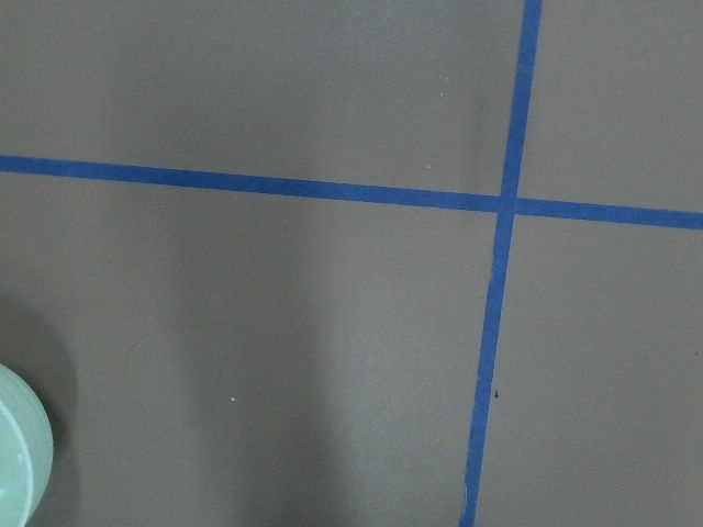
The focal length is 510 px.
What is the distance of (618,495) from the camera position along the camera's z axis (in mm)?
329

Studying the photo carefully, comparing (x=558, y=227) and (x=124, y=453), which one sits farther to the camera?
(x=124, y=453)

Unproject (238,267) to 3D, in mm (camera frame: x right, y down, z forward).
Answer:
(-70, 3, 314)

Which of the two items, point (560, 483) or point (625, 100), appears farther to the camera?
point (560, 483)

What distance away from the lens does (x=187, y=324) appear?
32.0 centimetres

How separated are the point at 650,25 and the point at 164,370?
357mm

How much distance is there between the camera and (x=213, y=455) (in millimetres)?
332

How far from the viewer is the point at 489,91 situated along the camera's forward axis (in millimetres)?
295

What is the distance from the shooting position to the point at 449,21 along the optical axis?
0.952 ft

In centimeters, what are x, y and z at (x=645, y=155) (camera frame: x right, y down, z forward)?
(17.3, -6.3, 29.8)

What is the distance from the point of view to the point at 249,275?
1.032 ft

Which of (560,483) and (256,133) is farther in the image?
(560,483)

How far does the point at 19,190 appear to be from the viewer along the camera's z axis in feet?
1.019

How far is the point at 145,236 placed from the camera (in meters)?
0.313

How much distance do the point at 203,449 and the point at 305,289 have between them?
127mm

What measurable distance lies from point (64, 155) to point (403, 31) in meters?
0.216

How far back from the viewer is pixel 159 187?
308 mm

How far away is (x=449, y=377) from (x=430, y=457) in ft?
0.183

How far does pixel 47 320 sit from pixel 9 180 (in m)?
0.089

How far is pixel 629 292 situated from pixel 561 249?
50 mm

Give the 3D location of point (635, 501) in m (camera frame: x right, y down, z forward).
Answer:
(0.185, 0.157, 0.329)
